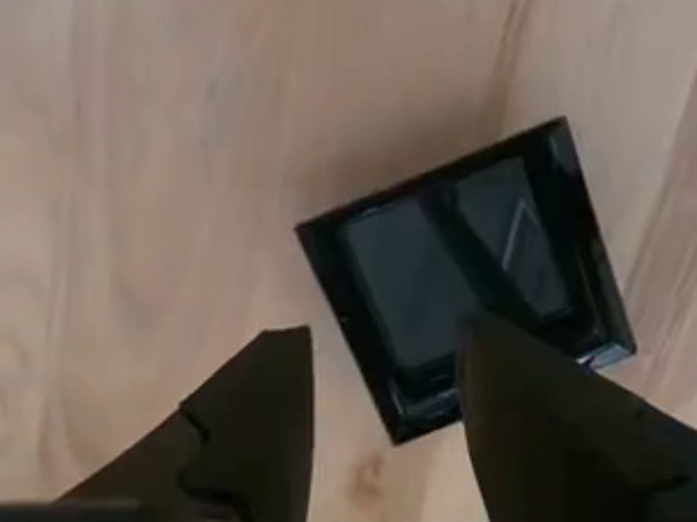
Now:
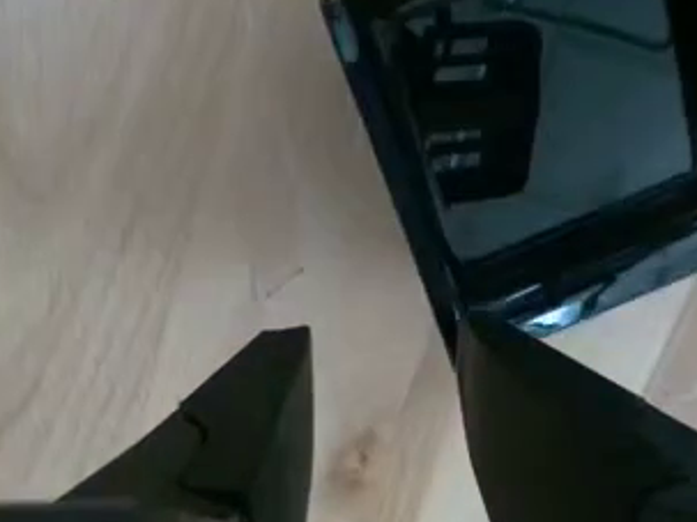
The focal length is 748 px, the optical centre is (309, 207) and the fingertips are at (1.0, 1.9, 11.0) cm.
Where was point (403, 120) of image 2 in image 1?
[359, 294]
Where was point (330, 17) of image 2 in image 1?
[301, 238]
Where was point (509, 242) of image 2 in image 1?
[433, 358]
